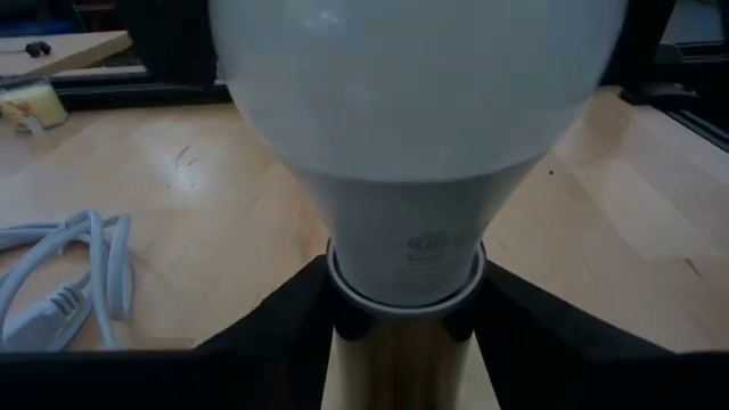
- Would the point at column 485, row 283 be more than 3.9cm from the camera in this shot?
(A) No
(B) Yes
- B
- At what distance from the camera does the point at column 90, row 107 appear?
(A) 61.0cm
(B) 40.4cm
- B
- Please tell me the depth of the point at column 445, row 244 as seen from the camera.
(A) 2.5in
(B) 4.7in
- A
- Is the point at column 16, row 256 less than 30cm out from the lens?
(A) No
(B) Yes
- B
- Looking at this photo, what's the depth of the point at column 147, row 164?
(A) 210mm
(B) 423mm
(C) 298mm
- C
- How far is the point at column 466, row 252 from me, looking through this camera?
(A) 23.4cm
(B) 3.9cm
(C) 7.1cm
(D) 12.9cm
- C
